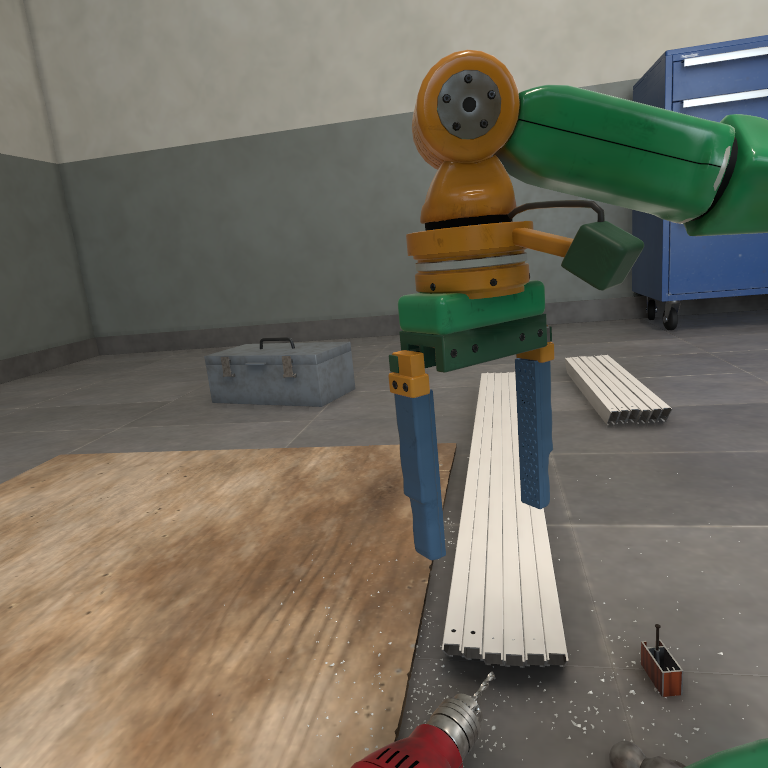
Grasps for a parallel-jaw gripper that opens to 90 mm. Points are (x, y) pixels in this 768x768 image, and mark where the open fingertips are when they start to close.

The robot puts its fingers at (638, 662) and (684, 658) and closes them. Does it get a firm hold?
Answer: Yes

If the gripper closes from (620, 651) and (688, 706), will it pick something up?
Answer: No

